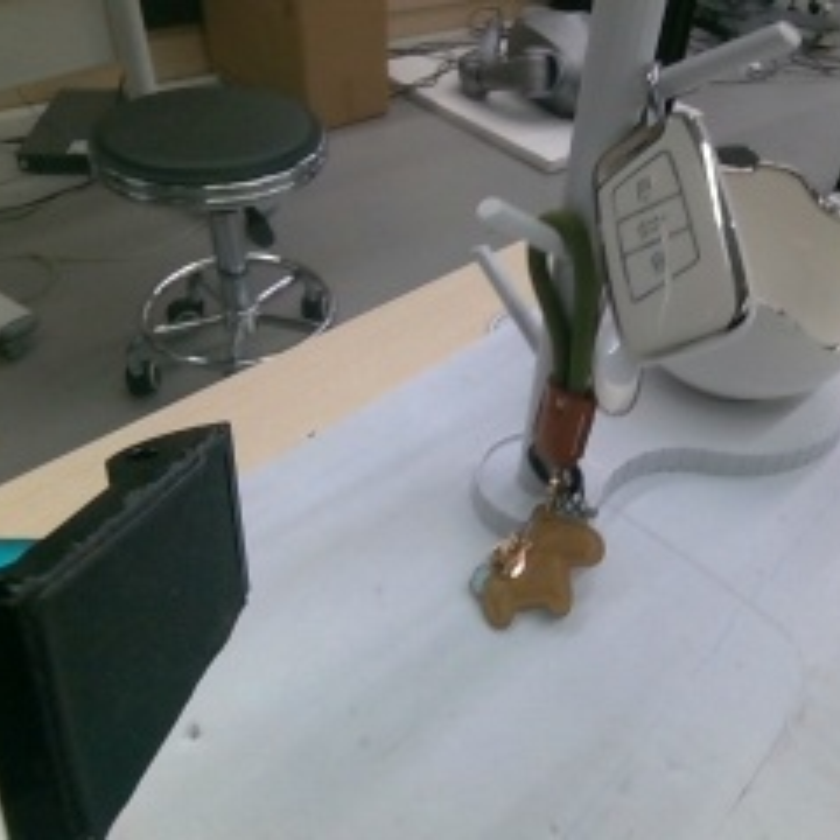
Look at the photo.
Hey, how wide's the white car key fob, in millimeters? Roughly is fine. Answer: roughly 36 millimetres
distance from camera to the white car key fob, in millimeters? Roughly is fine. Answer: roughly 197 millimetres
